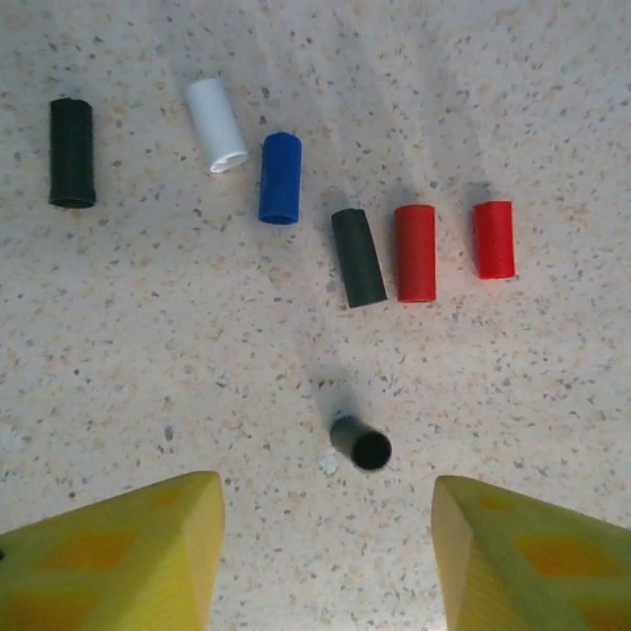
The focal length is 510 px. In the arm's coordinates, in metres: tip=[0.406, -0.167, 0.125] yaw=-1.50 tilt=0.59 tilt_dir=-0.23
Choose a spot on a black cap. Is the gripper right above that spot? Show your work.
Black cap: at (362, 443)
Going straight down, the gripper lands at: (273, 426)
Gap right in the image ~ 0.031 m
Gap up in the image ~ -0.004 m
Image right, in the arm's axes = (cos(yaw), sin(yaw)) = (cos(-1.50), sin(-1.50)) = (0.071, -0.997)
Image up, in the arm's axes = (-sin(yaw), cos(yaw)) = (0.997, 0.071)
Move = gap right * image right + gap up * image up = 0.031 * (0.071, -0.997) + (-0.004) * (0.997, 0.071) = (-0.002, -0.031) m
New position = tip + move = (0.406, -0.167) + (-0.002, -0.031) = (0.404, -0.198) m
Length of the move = sqrt((-0.002)**2 + (-0.031)**2) = 0.031 m
Lined up (within 0.02 m)? 0.031 >= 0.02, so no
